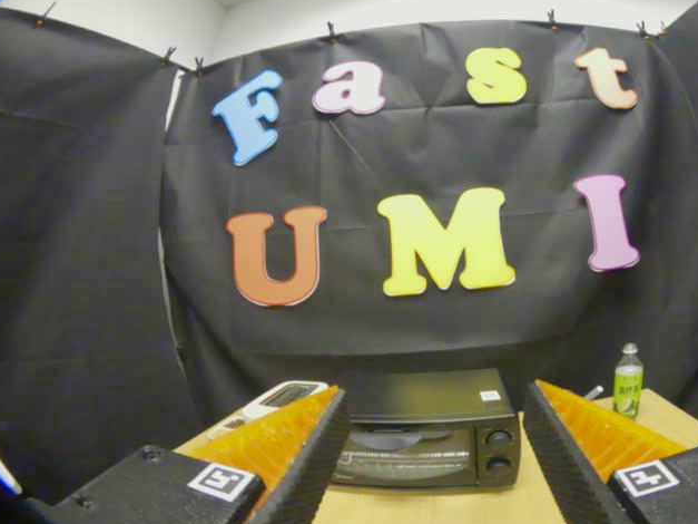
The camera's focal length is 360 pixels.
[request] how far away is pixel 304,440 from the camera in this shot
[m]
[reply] 0.107 m
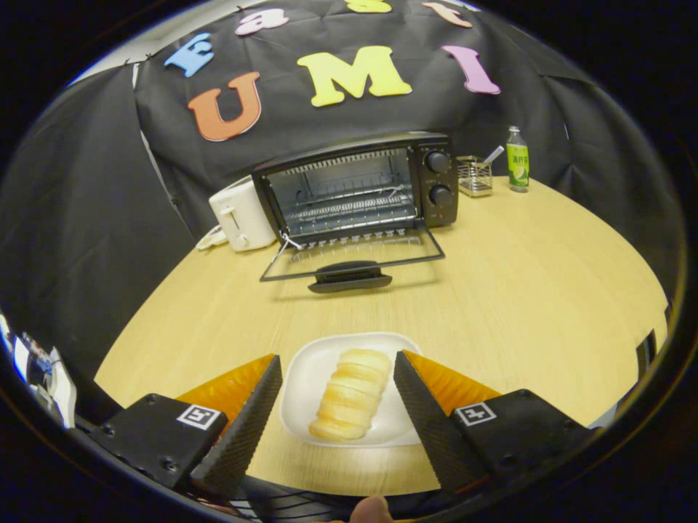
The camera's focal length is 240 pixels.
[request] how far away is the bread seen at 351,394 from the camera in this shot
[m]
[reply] 0.151 m
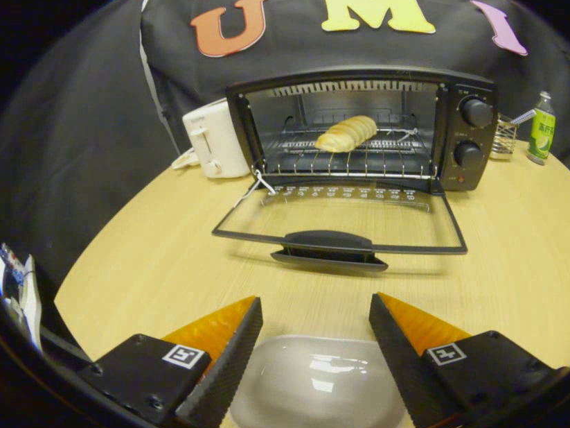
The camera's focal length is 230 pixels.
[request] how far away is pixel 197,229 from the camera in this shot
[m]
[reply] 0.326 m
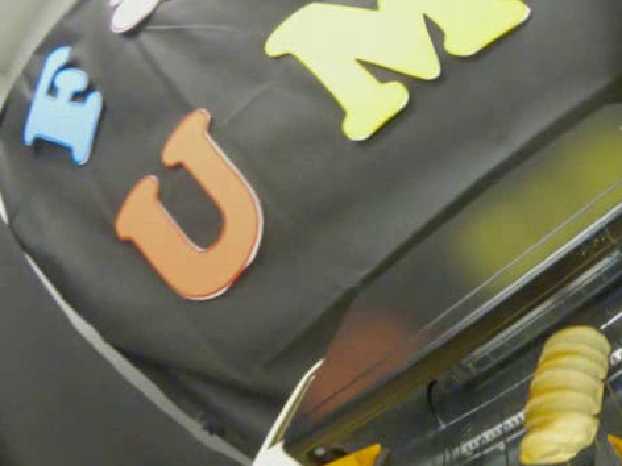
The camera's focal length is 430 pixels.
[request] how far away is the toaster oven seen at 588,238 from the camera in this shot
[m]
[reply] 0.141 m
